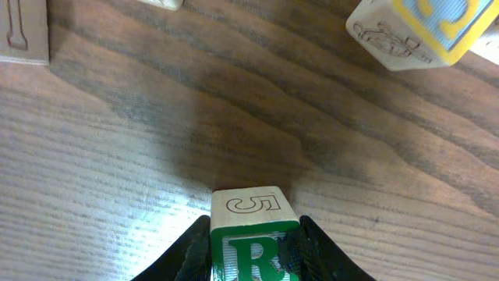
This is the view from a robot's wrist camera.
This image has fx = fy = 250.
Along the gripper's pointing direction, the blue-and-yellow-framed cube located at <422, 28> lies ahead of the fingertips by 11 mm.
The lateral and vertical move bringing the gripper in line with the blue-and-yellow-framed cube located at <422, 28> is 52 mm right and 69 mm up.
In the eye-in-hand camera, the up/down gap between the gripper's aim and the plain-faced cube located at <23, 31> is 68 mm up.
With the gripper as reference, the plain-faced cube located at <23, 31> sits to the left.
